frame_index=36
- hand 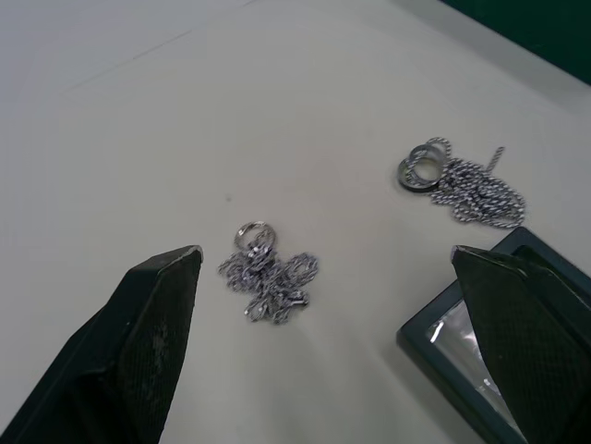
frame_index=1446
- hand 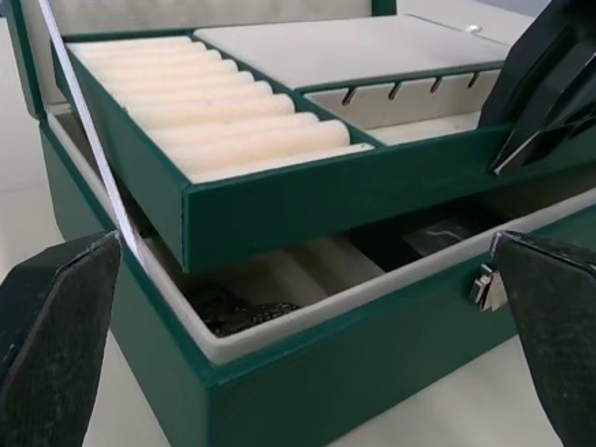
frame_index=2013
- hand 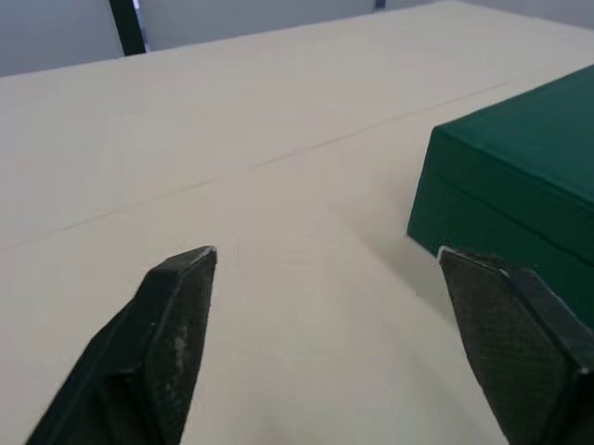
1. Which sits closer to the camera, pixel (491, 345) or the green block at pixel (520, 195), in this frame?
pixel (491, 345)
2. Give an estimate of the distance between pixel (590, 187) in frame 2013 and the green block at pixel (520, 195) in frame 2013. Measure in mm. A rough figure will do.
27 millimeters
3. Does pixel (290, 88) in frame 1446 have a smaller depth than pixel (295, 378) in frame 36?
no
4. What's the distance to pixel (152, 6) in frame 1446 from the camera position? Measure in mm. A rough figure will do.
267 millimeters
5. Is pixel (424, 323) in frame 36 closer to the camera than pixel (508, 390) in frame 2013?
no
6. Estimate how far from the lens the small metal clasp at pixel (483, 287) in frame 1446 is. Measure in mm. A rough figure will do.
174 millimeters
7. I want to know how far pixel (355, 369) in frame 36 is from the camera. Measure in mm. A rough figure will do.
144 millimeters
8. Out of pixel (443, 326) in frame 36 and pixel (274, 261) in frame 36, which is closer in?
pixel (443, 326) in frame 36
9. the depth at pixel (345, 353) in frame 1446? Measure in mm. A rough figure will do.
151 millimeters
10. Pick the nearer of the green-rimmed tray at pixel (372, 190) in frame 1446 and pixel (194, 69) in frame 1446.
the green-rimmed tray at pixel (372, 190) in frame 1446
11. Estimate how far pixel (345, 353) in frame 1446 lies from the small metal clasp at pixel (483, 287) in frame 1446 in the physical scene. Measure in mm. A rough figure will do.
53 millimeters
